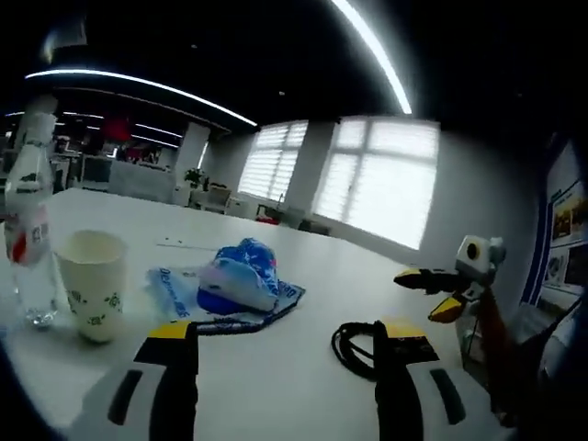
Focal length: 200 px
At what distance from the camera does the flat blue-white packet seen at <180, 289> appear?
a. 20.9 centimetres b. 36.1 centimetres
a
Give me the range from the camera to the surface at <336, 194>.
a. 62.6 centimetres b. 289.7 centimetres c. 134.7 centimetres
b
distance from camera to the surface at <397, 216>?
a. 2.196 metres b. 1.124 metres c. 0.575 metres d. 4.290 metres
a
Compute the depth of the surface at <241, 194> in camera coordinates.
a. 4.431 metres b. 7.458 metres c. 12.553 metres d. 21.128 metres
a
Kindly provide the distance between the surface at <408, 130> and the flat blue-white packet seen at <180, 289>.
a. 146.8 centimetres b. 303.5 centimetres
b
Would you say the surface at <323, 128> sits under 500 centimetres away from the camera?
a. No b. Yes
b
